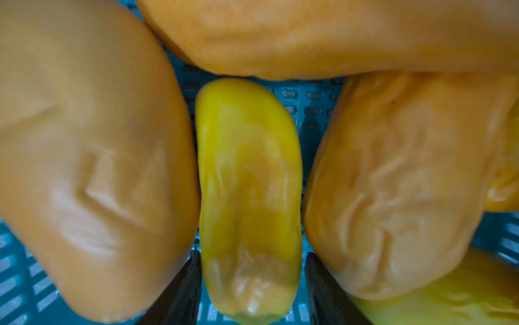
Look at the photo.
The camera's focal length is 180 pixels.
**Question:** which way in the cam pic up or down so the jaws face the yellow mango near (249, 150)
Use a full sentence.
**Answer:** The gripper, to aim squarely at the yellow mango near (249, 150), must move in the image up.

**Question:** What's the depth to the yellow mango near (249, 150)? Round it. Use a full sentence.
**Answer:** In camera coordinates, the yellow mango near (249, 150) has a depth of 7 centimeters.

